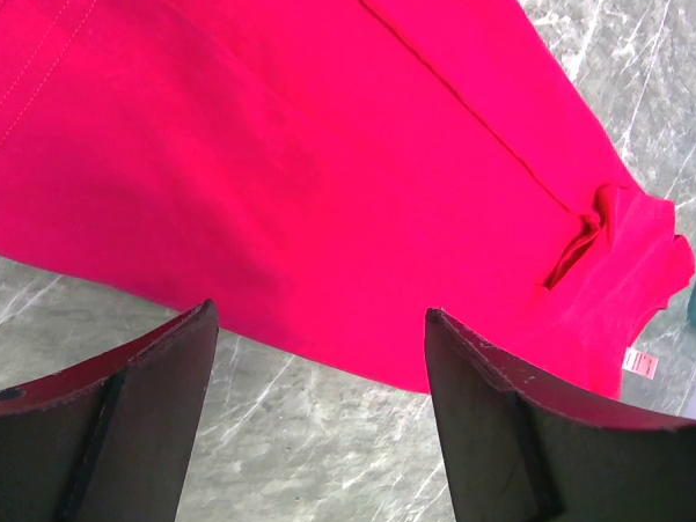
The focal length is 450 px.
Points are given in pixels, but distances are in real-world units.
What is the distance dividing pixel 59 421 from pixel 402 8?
255 millimetres

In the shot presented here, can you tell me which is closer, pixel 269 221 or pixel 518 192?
pixel 269 221

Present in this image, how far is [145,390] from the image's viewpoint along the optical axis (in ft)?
0.311

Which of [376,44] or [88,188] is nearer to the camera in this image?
[88,188]

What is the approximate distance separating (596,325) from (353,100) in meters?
0.368

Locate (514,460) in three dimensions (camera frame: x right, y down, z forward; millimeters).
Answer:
(27, 32, 74)

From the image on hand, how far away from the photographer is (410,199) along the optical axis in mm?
288

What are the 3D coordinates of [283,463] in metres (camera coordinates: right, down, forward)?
(-0.042, 0.131, 0.291)

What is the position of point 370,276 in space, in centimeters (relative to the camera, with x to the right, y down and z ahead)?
(1.4, 0.9, 28.4)

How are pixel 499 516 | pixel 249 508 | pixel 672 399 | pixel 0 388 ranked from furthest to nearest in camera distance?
1. pixel 672 399
2. pixel 249 508
3. pixel 0 388
4. pixel 499 516

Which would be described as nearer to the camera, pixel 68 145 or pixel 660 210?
pixel 68 145

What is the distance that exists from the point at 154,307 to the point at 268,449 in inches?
4.81

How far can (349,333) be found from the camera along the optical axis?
28.7 cm

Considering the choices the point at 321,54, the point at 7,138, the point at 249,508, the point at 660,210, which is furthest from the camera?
the point at 660,210

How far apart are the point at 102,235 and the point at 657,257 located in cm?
53.7

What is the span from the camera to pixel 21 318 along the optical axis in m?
0.188

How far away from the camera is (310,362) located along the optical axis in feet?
0.925

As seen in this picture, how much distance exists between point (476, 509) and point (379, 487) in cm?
28.7

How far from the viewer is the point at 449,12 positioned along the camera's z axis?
0.873ft

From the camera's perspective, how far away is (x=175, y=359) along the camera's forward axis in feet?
0.366

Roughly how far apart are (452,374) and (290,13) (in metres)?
0.189

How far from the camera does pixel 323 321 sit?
0.897 ft

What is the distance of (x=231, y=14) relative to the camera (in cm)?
20.2
